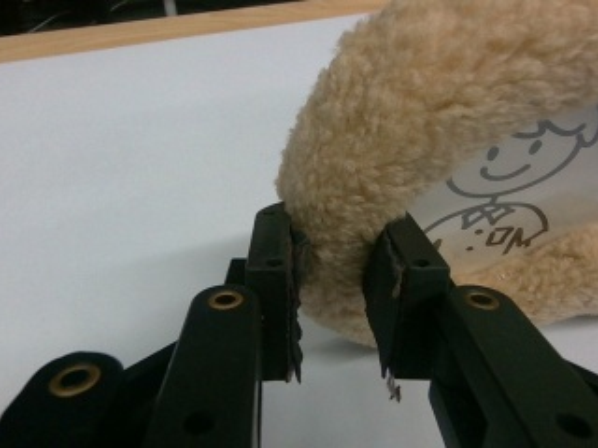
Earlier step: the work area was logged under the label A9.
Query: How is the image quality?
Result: The picture is a little soft and grainy, but the main things in it are easy to make out.
Query: Is the point at column 305, row 206 located more distant from the camera compared to the point at column 230, row 198? Yes or no?
Result: No
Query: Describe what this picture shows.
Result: A black two-fingered gripper is closing around a curved, fluffy tan object on a white surface, with a cartoon face drawing visible beside it.
Query: Give me the depth of the point at column 38, row 238. (in centimeters) Reply in plain English.
Result: 18.8 cm or so.
Query: Determine whether the point at column 60, row 167 or the point at column 142, row 394 is closer to the camera. Reply in plain English.
Result: The point at column 142, row 394 is in front.
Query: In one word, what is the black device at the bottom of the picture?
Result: Gripper
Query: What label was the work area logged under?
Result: The work area was logged under the label A9.
Query: What is the depth value of the fleece roll at column 458, row 96? (in centimeters) Reply in plain English.
Result: Its depth is about 8.2 cm.
